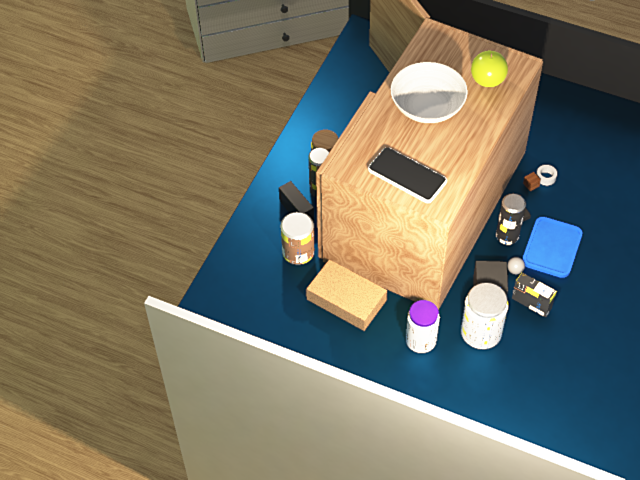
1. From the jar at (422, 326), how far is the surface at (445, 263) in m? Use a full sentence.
From the jar at (422, 326) to the surface at (445, 263) it is 0.14 meters.
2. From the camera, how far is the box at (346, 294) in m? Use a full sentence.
The estimated depth of the box at (346, 294) from the camera is 2.72 meters.
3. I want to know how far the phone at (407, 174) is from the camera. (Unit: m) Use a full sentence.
Seen from the camera, the phone at (407, 174) lies at a depth of 2.54 meters.
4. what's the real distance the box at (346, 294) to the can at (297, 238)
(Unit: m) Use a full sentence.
The straight-line distance between the box at (346, 294) and the can at (297, 238) is 0.17 meters.
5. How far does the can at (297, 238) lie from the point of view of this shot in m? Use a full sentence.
The camera sees the can at (297, 238) at a depth of 2.73 meters.
